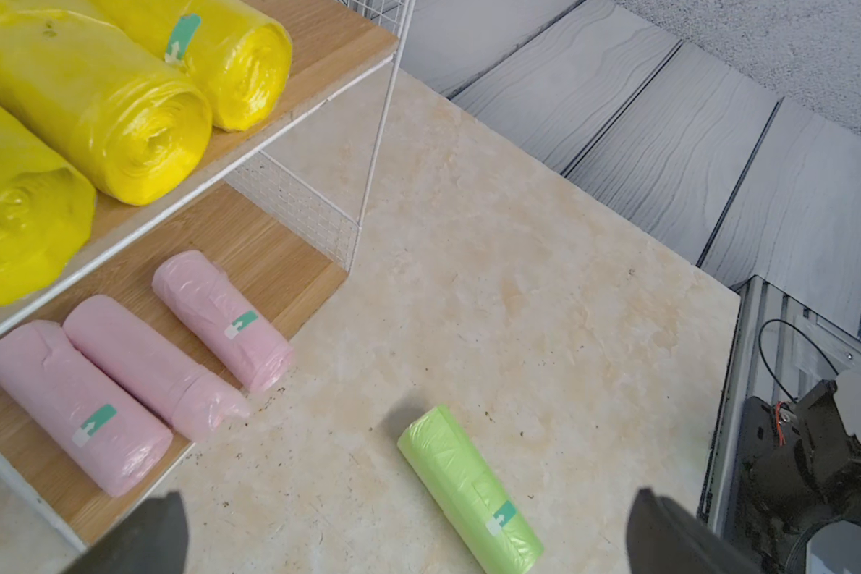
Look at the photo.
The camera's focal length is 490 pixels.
The up/down offset of the floor yellow roll at pixel (26, 39) from the tool axis, in the gripper frame, is 6.7 cm up.
Horizontally, the floor yellow roll at pixel (26, 39) is offset from the gripper to the left.
The gripper's remaining advance to be level with the green roll at pixel (436, 446) is 21.2 cm.
The picture puts the floor yellow roll at pixel (26, 39) at a depth of 18.3 cm.
The horizontal offset in the image from the tool tip to the green roll at pixel (436, 446) is 3.5 cm right.
